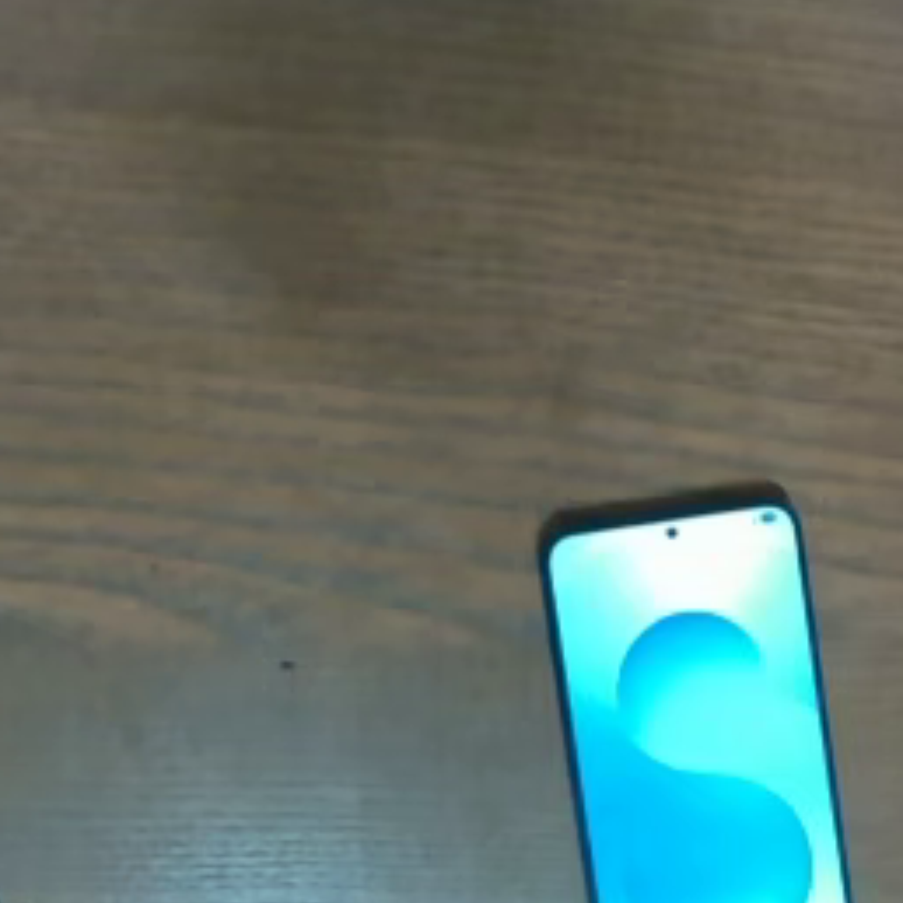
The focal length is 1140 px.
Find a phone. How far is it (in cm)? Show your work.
Pixel: (677, 603)
Endpoints: (575, 797), (832, 761)
Apparent size = sqrt((832 - 575)^2 + (797 - 761)^2) = 260 px
Real size ≈ 7.4 cm
Depth = focal length * real size / apparent size = 1140 * 7.4 / 260 = 32.4 cm
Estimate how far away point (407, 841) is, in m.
0.317
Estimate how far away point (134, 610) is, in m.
0.306
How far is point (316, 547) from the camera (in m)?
0.313
